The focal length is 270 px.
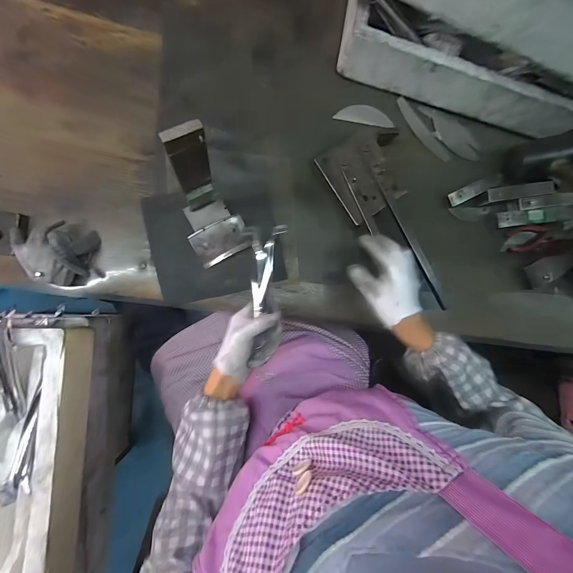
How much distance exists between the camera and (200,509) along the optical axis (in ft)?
1.039

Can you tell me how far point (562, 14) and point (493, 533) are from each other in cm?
62.7

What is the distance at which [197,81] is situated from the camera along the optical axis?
0.461 metres

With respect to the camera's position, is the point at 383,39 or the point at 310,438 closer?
the point at 310,438

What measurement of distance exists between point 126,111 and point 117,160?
0.090 m

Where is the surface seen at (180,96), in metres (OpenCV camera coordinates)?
(-0.178, -0.318, 0.452)

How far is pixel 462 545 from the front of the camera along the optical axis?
0.166 metres

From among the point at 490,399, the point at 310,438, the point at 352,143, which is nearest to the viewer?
the point at 310,438

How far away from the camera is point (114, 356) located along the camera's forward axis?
65.5 centimetres

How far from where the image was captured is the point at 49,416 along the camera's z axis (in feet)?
1.206

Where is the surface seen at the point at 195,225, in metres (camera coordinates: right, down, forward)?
(-0.138, -0.093, 0.412)

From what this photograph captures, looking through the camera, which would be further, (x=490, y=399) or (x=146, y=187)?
(x=146, y=187)

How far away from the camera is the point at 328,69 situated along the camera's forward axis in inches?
20.77

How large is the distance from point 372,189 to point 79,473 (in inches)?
26.43

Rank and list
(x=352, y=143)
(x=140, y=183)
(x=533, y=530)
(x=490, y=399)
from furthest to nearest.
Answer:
(x=352, y=143), (x=140, y=183), (x=490, y=399), (x=533, y=530)

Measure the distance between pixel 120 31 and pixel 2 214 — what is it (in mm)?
363

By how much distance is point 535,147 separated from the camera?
1.698 feet

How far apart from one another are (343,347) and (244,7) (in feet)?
2.119

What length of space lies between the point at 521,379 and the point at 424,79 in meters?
1.205

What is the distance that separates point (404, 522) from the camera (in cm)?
19.0

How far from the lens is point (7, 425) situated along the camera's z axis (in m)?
0.374

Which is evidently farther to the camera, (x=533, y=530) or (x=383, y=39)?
(x=383, y=39)

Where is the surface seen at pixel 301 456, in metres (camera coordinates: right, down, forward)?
(0.015, 0.164, 0.261)
